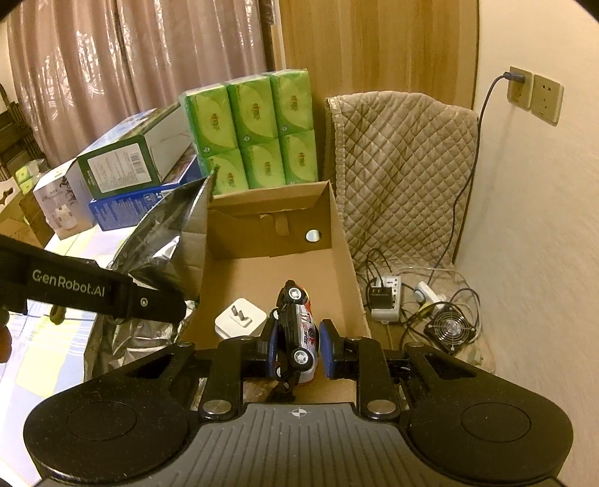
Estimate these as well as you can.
distance from camera to the surface at (419, 230) in inches? Round it. ~30 in
depth from camera for the surface at (201, 427)
(in inches) Round it. ~2 in
What's the distance from my viewpoint to the surface at (138, 259) in inches? Round it. ~6 in
How far away does the surface at (321, 251) sit from the point where this was shot in inches? Round it. ~19 in
I want to know how far the surface at (404, 170) is from the camera. (in inches) Round it. ~26 in
what is distance between the surface at (215, 289) and the surface at (419, 230)
(in inches) Round it. ~24 in
Is it the case that the surface at (215, 289) is closer to the camera than the surface at (85, 431)? No
Length of the straight line joining the surface at (404, 170) and the surface at (321, 251) in inches? Round it. ~14 in
